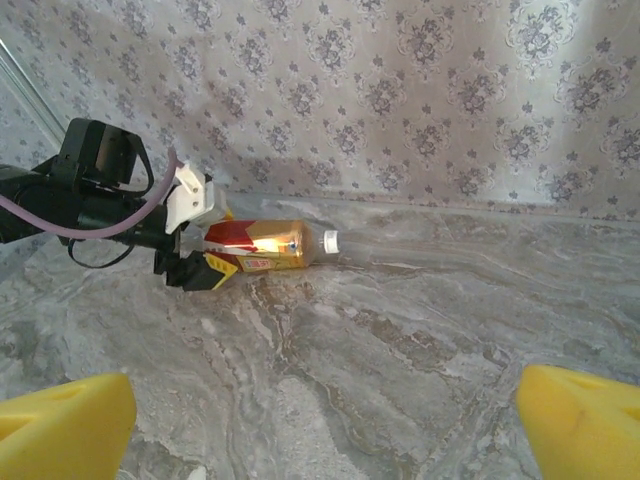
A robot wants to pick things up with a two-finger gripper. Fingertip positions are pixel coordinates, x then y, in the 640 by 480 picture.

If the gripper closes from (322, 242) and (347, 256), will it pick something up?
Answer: No

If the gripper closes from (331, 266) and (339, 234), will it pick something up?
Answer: Yes

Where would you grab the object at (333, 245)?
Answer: [[322, 250], [344, 249]]

